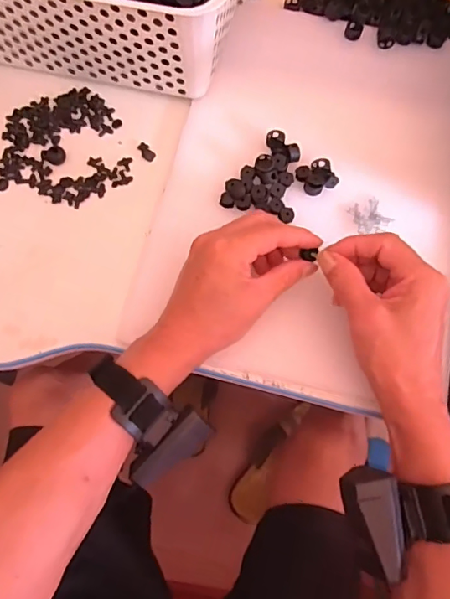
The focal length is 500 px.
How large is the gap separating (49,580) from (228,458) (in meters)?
0.720

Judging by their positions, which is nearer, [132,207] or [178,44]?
[178,44]

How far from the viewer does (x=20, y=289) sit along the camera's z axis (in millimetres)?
428

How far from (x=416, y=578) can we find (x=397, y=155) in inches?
13.51

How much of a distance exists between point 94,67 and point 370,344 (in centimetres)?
35.8

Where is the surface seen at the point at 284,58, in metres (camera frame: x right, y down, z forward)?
(0.058, -0.241, 0.497)

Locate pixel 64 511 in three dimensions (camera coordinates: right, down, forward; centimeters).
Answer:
(-10.1, 13.3, 30.8)

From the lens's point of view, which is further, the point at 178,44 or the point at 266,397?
the point at 266,397

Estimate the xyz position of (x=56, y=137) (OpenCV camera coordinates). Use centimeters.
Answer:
(-16.4, -15.7, 47.2)

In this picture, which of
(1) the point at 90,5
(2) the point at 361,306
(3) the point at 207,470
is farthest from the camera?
(3) the point at 207,470

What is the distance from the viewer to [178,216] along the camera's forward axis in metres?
0.441

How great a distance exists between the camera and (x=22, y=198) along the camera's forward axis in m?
0.454

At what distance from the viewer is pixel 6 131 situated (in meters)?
0.471

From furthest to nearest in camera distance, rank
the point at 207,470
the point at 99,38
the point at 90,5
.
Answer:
the point at 207,470 → the point at 99,38 → the point at 90,5

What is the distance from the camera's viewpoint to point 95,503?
329 millimetres

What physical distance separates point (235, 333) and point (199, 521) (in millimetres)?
732

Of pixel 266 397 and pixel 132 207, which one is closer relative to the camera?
pixel 132 207

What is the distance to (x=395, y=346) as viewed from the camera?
342 mm

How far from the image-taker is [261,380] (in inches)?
16.08

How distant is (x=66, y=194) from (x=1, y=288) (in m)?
0.105

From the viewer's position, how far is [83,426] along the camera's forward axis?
32.8 centimetres

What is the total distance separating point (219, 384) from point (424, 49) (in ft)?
2.246

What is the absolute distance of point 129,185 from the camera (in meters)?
0.460
